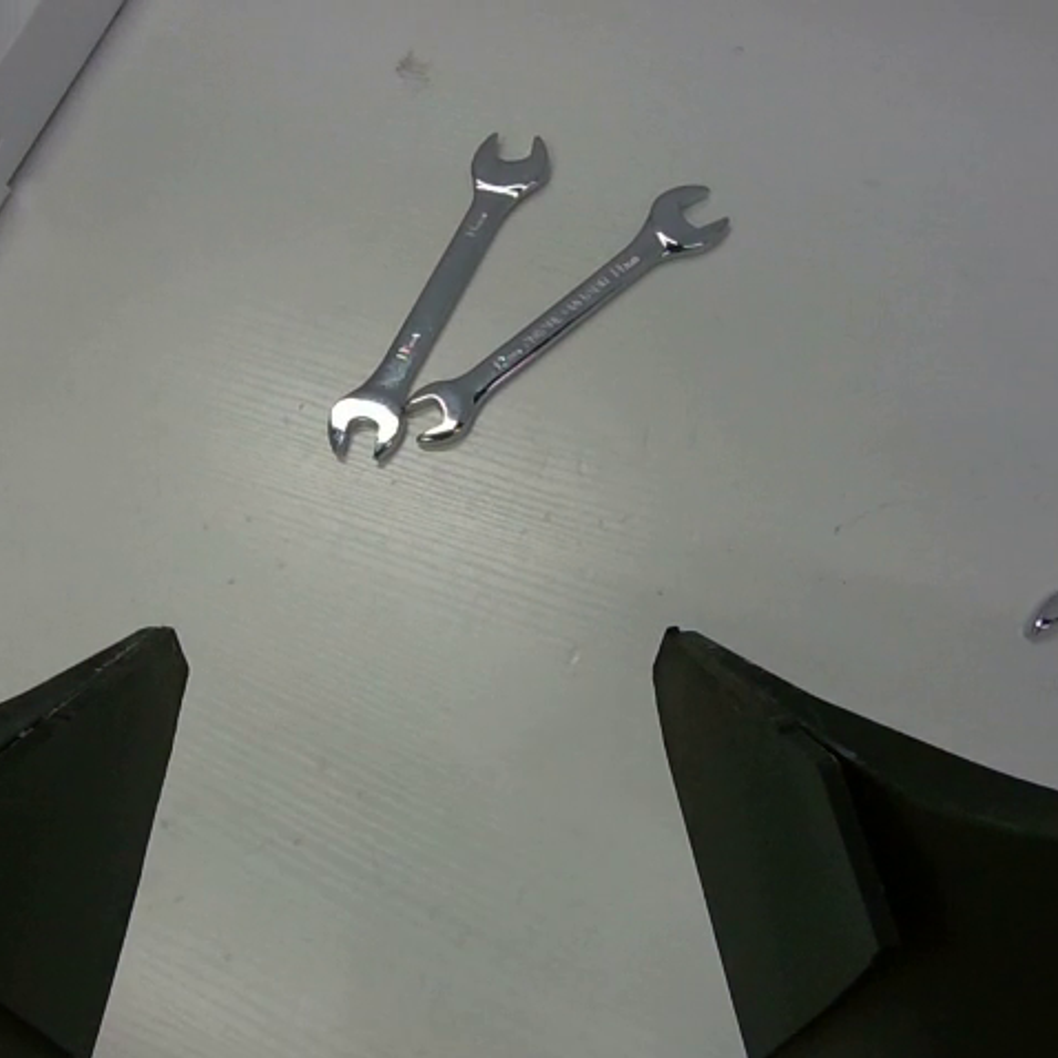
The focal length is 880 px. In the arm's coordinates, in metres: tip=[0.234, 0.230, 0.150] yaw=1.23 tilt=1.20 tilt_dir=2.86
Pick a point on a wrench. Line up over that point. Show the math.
Wrench: at (501, 182)
Where the gripper would land: (500, 739)
Error right in the image ≈ 0.010 m
Error up in the image ≈ 0.221 m
Image right, in the arm's axes = (cos(yaw), sin(yaw)) = (cos(1.23), sin(1.23)) = (0.334, 0.942)
Image up, in the arm's axes = (-sin(yaw), cos(yaw)) = (-0.942, 0.334)
Move = error right × image right + error up × image up = 0.010 × (0.334, 0.942) + 0.221 × (-0.942, 0.334) = (-0.205, 0.083) m
Target = tip + move = (0.234, 0.230) + (-0.205, 0.083) = (0.029, 0.313) m
Length of the move = √((-0.205)² + 0.083²) = 0.221 m
Lined up before the move (within 0.02 m)? 0.221 ≥ 0.02, so no
